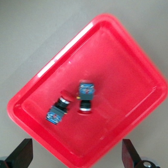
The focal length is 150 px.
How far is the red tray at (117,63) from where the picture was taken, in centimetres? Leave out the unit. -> 37.9
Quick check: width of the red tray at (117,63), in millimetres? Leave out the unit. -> 330
